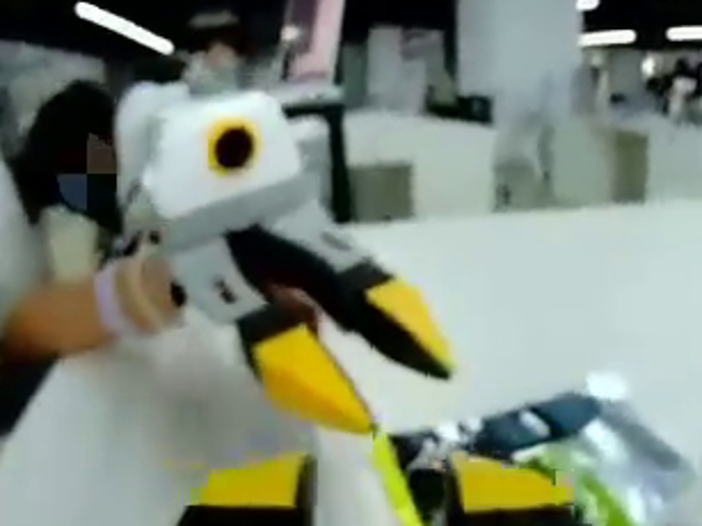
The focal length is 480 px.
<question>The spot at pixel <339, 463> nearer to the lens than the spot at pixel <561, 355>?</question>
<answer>yes</answer>
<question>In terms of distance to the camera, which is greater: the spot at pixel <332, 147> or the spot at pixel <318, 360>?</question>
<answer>the spot at pixel <332, 147></answer>
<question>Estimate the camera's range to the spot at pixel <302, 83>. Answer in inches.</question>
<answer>33.6 in</answer>
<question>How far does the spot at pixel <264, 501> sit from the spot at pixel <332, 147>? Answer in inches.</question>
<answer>39.6 in</answer>
